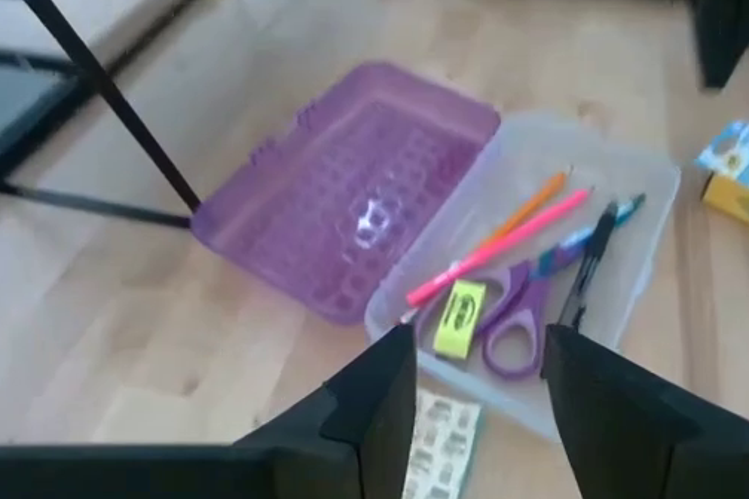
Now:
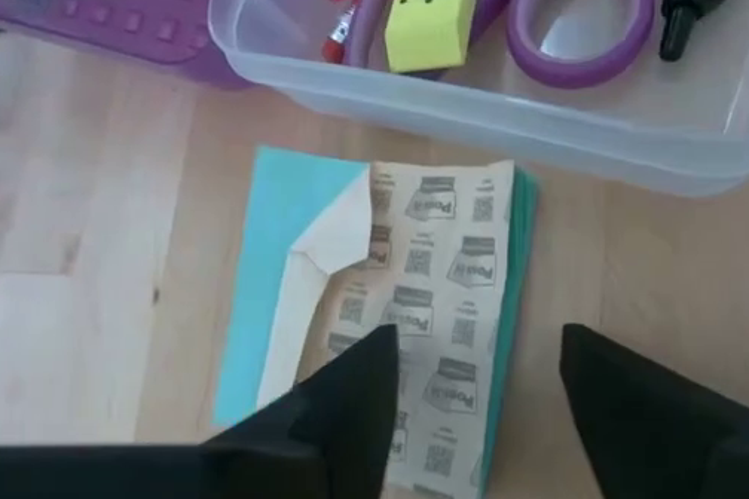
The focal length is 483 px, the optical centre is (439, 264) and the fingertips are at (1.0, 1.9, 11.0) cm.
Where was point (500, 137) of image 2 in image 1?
[477, 395]
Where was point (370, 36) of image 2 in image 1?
[424, 329]
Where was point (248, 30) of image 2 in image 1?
[375, 311]
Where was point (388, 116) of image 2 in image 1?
[428, 371]
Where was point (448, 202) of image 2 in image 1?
[447, 415]
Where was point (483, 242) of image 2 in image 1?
[461, 437]
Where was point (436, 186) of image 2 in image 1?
[442, 406]
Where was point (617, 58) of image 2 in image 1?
[525, 372]
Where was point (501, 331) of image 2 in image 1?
[463, 480]
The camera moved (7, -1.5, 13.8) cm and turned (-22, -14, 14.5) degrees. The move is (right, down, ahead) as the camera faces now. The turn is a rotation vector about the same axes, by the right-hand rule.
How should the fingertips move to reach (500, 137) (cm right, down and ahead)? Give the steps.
In image 1: (477, 395)
Lens distortion: small
With the camera's turn undone = (477, 395) rotated by (22, 14, -14.5) degrees = (608, 180)
Parallax in x = 608 - 500 = 108 px
Pixels from centre = 608 - 439 = 169 px
Depth = (focal length * move right - pixels from centre * move ahead) / parallax = (483 * 7 - 169 * 13.8) / 108 = (3381 - 2332.2) / 108 = 1048.8 / 108 = 9.7 cm
Right of the camera = (x - centre x) * depth / focal length = (500 - 439) * 9.7 / 483 = 1.2 cm
Down from the camera = (y - centre y) * depth / focal length = (137 - 264) * 9.7 / 483 = -2.6 cm
Offset = (right, down, depth) - fingertips = (1.2, -2.6, 9.7) - (1.0, 1.9, 11.0) = (0.2, -4.5, -1.3) cm
Between the fingers? no
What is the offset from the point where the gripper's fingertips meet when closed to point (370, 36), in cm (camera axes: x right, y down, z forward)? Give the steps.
In image 1: (424, 329)
Lens distortion: small
With the camera's turn undone = (424, 329) rotated by (22, 14, -14.5) degrees = (538, 127)
Parallax in x = 538 - 370 = 168 px
Pixels from centre = 538 - 439 = 99 px
Depth = (focal length * move right - pixels from centre * move ahead) / parallax = (483 * 7 - 99 * 13.8) / 168 = (3381 - 1366.2) / 168 = 2014.8 / 168 = 12.0 cm
Right of the camera = (x - centre x) * depth / focal length = (370 - 439) * 12.0 / 483 = -1.7 cm
Down from the camera = (y - centre y) * depth / focal length = (36 - 264) * 12.0 / 483 = -5.7 cm
Offset = (right, down, depth) - fingertips = (-1.7, -5.7, 12.0) - (1.0, 1.9, 11.0) = (-2.7, -7.6, 1.0) cm
Between the fingers? no
